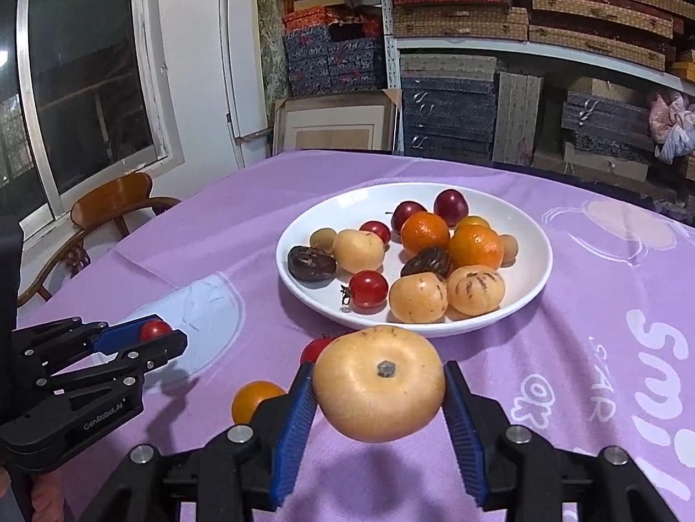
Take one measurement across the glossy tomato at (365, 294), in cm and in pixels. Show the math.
Real size: about 2.9 cm
Edge pixels: (365, 270), (365, 308)
Size in the image = 308 - 270 = 38 px
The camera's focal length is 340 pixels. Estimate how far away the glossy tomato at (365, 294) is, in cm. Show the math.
Distance = focal length * real size / size in the image = 340 * 2.9 / 38 = 25.9 cm
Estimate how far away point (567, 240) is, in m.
0.35
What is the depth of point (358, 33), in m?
1.36
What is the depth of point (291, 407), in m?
0.09
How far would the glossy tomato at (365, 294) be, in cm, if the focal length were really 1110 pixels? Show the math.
Distance = focal length * real size / size in the image = 1110 * 2.9 / 38 = 84.7 cm
